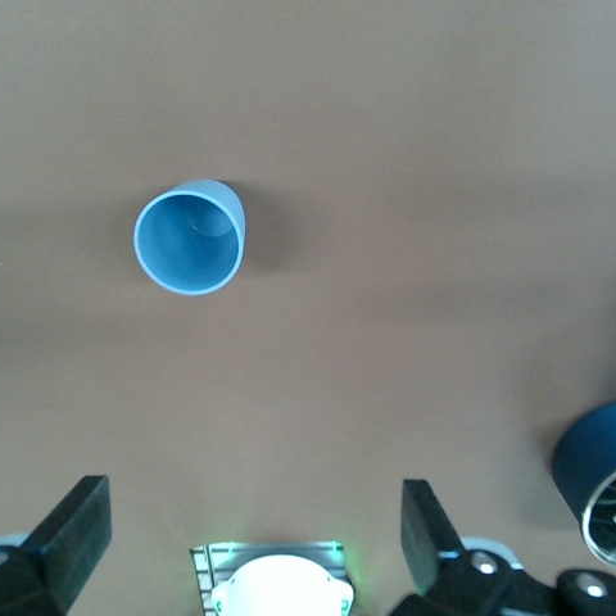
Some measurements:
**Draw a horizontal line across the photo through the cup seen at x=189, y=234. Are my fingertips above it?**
no

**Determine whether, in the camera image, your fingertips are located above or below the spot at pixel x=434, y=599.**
above

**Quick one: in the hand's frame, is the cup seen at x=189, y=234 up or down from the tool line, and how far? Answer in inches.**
up by 3.7 in

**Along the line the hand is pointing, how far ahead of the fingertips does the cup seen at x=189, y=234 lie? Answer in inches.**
about 11.5 in

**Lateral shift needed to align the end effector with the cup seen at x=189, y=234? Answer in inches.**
left by 3.1 in

